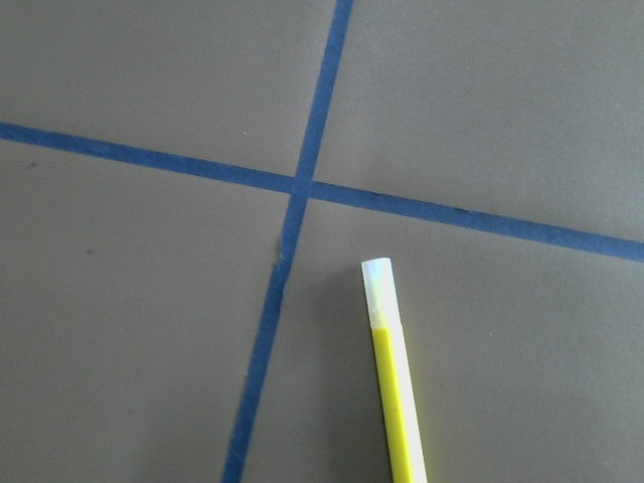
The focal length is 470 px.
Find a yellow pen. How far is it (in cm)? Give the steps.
Location: (398, 407)
Edges: (378, 374), (409, 369)
Size in pixels = sqrt((409 - 378)^2 + (374 - 369)^2) = 31 px
True size ≈ 1.6 cm
Distance = focal length * true size / size in pixels = 470 * 1.6 / 31 = 24.3 cm
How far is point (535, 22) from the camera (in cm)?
26.8
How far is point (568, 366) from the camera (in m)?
0.240
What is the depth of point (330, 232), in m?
0.256
